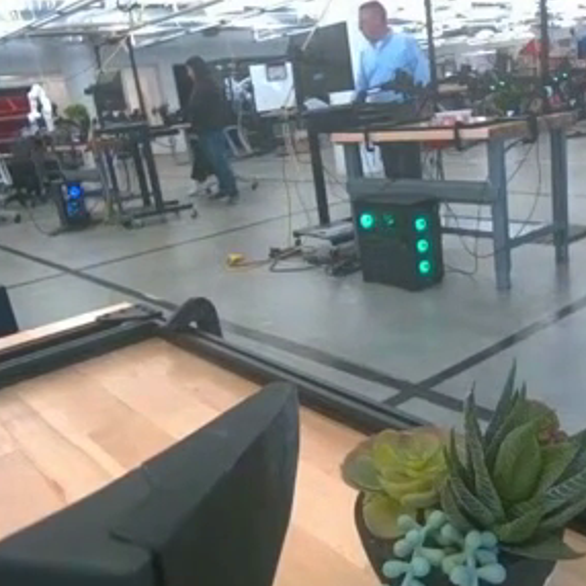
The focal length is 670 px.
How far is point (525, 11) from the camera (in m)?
4.392
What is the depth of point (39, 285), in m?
4.024
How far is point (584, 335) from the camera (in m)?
2.740
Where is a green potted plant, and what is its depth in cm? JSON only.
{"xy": [474, 494], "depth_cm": 28.7}
